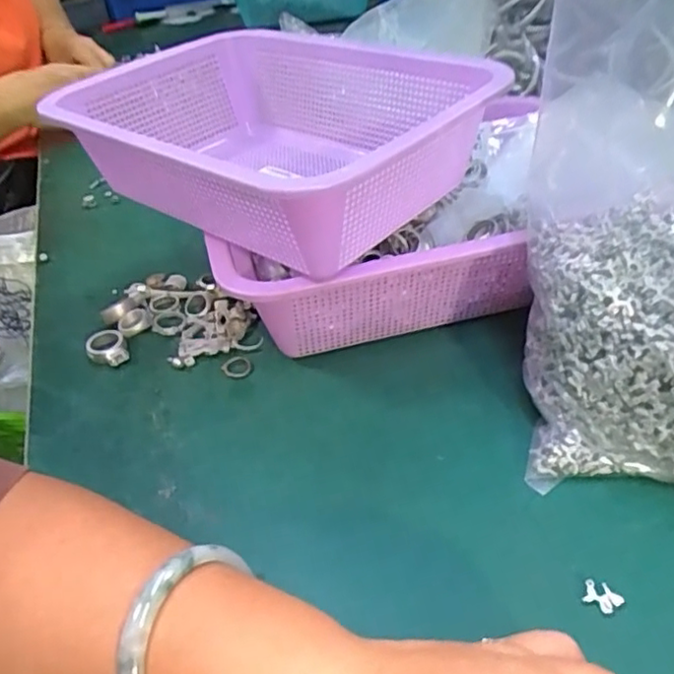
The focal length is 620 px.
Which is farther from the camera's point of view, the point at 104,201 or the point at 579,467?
the point at 104,201

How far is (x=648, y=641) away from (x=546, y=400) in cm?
12.4

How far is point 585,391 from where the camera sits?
310mm

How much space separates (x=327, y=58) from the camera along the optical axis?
1.431 feet

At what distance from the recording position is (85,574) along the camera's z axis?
22.9 cm

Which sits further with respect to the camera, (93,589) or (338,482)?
(338,482)

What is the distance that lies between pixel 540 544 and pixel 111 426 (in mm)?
256

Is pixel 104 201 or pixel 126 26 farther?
pixel 126 26

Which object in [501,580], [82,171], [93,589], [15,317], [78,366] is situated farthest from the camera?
[15,317]

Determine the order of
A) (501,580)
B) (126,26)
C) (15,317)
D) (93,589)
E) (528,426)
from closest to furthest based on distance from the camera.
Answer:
1. (93,589)
2. (501,580)
3. (528,426)
4. (15,317)
5. (126,26)

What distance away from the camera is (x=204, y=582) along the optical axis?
0.739 feet

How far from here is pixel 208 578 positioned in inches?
8.95

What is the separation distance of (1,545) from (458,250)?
0.870ft

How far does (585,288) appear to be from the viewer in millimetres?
294

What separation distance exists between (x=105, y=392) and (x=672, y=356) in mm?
330

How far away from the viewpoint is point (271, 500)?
1.094ft

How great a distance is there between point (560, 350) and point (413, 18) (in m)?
0.675

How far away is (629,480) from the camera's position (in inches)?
12.71

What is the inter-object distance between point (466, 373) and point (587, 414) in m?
0.090

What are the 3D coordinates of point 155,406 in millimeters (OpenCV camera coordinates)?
(-115, 44, 393)

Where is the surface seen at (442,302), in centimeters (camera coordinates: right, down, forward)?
(7.0, -2.3, 40.8)

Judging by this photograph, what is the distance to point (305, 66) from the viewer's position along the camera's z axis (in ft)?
1.492

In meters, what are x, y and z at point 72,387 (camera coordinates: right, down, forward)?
(-0.176, 0.034, 0.411)
